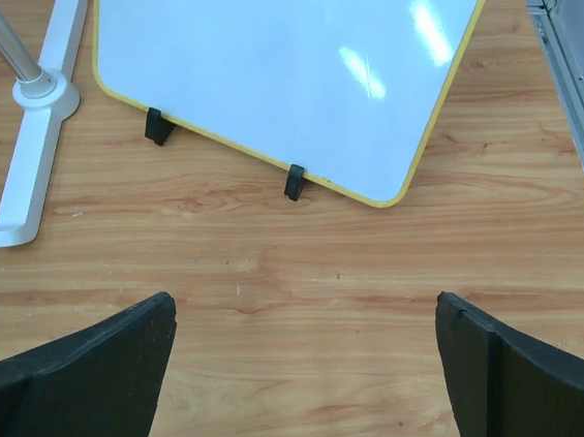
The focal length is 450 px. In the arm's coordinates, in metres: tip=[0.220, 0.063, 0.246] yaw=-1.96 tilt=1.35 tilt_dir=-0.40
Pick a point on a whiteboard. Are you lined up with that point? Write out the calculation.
Whiteboard: at (306, 80)
Spot straight below the gripper: (312, 405)
Offset right in the picture: about -0.007 m
Offset up in the picture: about 0.257 m
Picture right, in the arm's axes = (cos(yaw), sin(yaw)) = (cos(-1.96), sin(-1.96)) = (-0.379, -0.925)
Picture up, in the arm's axes = (-sin(yaw), cos(yaw)) = (0.925, -0.379)
Move = offset right * picture right + offset up * picture up = -0.007 * (-0.379, -0.925) + 0.257 * (0.925, -0.379) = (0.240, -0.091) m
Goal = tip + move = (0.220, 0.063) + (0.240, -0.091) = (0.460, -0.028) m
Distance to move = sqrt(0.240^2 + (-0.091)^2) = 0.257 m
Lined up (within 0.02 m)? 0.257 >= 0.02, so no
